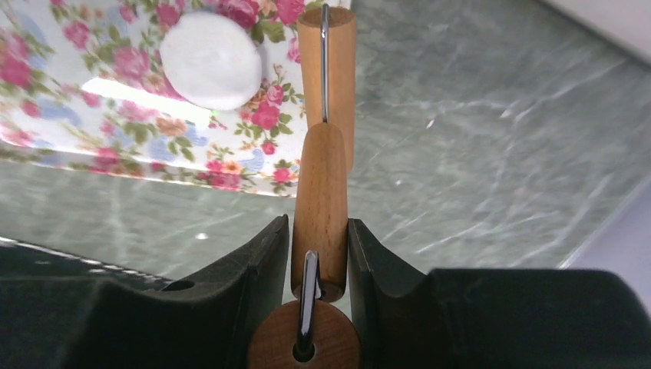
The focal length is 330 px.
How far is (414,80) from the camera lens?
301 millimetres

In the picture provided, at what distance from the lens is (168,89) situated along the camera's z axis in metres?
0.285

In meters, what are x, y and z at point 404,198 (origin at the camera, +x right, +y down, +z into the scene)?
(0.078, 0.017, 0.357)

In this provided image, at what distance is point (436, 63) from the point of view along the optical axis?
0.295 metres

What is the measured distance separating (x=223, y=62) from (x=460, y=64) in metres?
0.205

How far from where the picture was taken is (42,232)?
1.126 ft

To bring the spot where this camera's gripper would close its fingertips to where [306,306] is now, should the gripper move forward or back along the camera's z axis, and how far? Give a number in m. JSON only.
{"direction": "back", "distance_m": 0.057}

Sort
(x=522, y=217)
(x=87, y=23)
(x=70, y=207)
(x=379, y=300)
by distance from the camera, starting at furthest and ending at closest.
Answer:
(x=522, y=217)
(x=70, y=207)
(x=87, y=23)
(x=379, y=300)

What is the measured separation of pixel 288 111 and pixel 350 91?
0.431ft

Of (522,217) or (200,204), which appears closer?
(200,204)

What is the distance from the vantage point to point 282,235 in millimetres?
134

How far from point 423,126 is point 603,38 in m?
0.175

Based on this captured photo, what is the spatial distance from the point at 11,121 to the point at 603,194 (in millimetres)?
600

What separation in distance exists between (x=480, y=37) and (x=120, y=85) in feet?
1.027

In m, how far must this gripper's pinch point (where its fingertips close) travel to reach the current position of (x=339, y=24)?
0.097

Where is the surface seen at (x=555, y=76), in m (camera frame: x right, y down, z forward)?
(0.210, -0.100, 0.309)

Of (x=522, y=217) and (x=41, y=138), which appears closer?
(x=41, y=138)

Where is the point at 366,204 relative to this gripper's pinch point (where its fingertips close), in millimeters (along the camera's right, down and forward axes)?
(43, 4, 208)

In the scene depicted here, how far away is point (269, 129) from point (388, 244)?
0.188 metres

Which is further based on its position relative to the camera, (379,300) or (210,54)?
(210,54)

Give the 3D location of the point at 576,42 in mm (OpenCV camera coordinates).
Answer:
(220, -126, 296)

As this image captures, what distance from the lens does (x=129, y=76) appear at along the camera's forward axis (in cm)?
27.8

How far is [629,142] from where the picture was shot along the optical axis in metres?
0.348

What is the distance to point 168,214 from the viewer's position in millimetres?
345

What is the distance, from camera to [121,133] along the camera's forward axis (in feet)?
0.984

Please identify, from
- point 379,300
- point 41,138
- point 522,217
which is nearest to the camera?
point 379,300

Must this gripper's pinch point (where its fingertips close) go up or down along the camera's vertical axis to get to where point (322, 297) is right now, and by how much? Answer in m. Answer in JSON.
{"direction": "down", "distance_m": 0.023}
